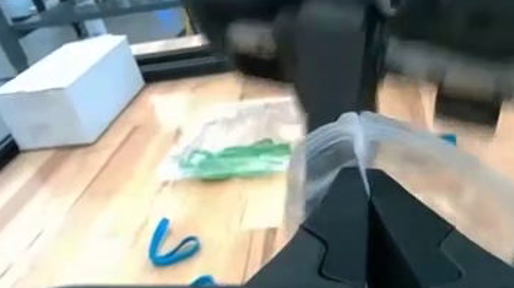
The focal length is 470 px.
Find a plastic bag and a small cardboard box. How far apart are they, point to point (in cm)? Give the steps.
Plastic bag: pixel (241, 138), depth ≈ 51.8 cm
Small cardboard box: pixel (61, 102), depth ≈ 53.8 cm
Difference in the image plane ≈ 21.5 cm
Depth difference = 53.8 − 51.8 = 2.0 cm
Distance = √(difference in the image plane² + depth difference²) = √(21.5² + 2.0²) = 21.6 cm
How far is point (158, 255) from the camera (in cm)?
38.2
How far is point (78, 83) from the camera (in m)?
0.550
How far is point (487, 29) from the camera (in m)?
0.139
